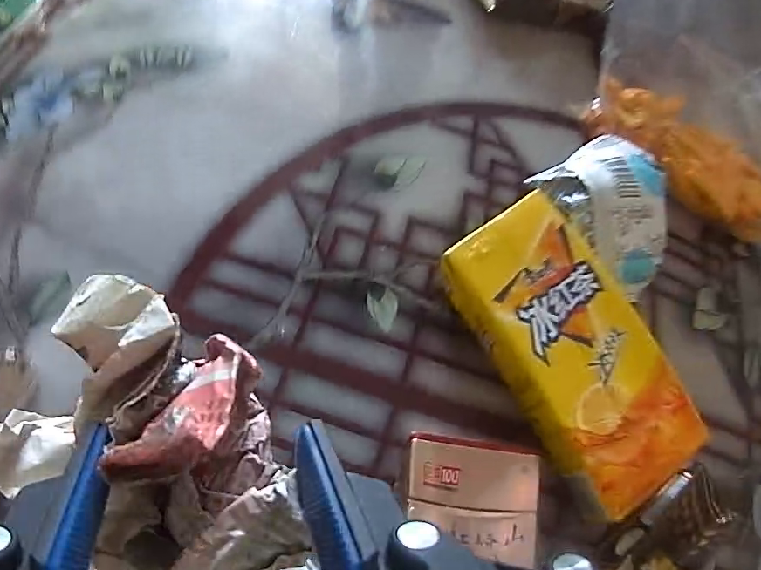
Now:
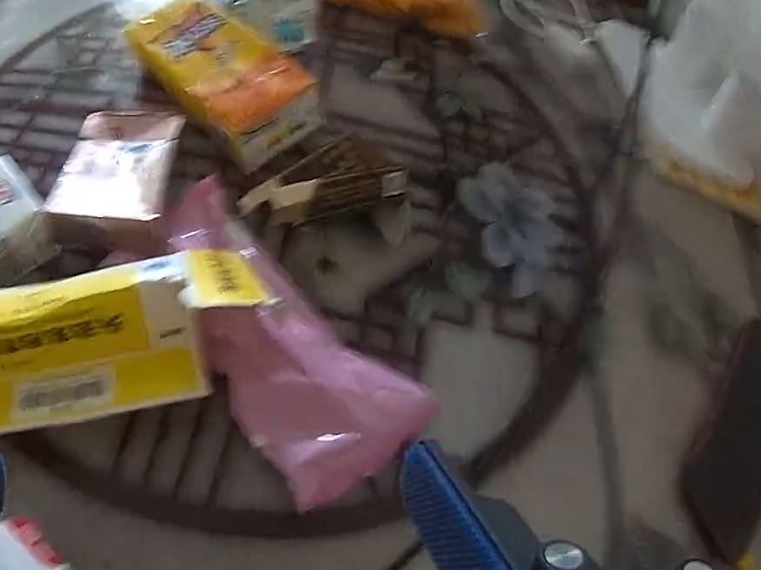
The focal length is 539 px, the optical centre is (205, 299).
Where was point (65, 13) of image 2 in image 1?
[287, 136]
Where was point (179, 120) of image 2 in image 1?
[537, 468]
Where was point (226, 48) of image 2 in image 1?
[608, 344]
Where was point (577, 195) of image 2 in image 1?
out of view
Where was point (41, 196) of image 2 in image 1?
hidden
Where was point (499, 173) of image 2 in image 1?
out of view
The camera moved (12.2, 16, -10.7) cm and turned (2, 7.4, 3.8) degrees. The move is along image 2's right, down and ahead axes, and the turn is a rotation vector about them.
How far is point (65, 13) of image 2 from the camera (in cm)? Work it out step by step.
In image 1: (287, 136)
Lens distortion: too large to triangulate
Depth by eye ≈ 39.8 cm
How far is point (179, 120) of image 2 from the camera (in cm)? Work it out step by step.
In image 1: (537, 468)
Lens distortion: too large to triangulate
Depth by eye ≈ 28.6 cm
